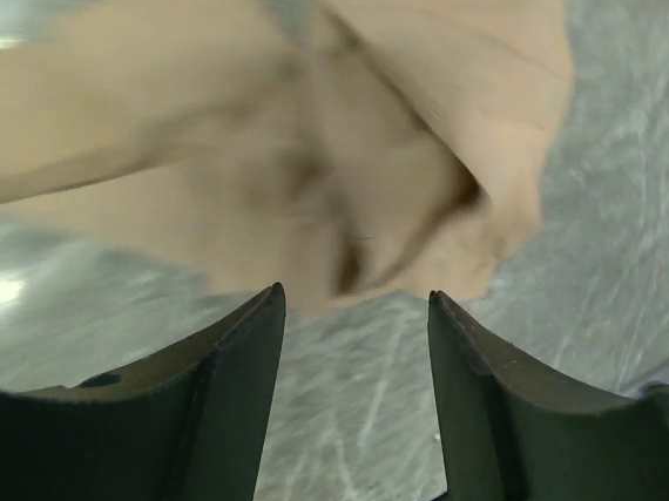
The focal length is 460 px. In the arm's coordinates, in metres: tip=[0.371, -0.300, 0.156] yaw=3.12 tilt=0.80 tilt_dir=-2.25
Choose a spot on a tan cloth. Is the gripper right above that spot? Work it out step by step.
Tan cloth: pixel (356, 164)
Going straight down, the gripper lands at: (240, 221)
Offset right in the picture: about 0.048 m
Offset up in the picture: about 0.033 m
Picture right, in the arm's axes = (cos(yaw), sin(yaw)) = (cos(3.12), sin(3.12)) = (-1.000, 0.022)
Picture up, in the arm's axes = (-sin(yaw), cos(yaw)) = (-0.022, -1.000)
Move = offset right * picture right + offset up * picture up = 0.048 * (-1.000, 0.022) + 0.033 * (-0.022, -1.000) = (-0.049, -0.032) m
New position = tip + move = (0.371, -0.300) + (-0.049, -0.032) = (0.322, -0.332) m
Distance to move = sqrt((-0.049)^2 + (-0.032)^2) = 0.059 m
Lined up (within 0.02 m)? 0.059 >= 0.02, so no
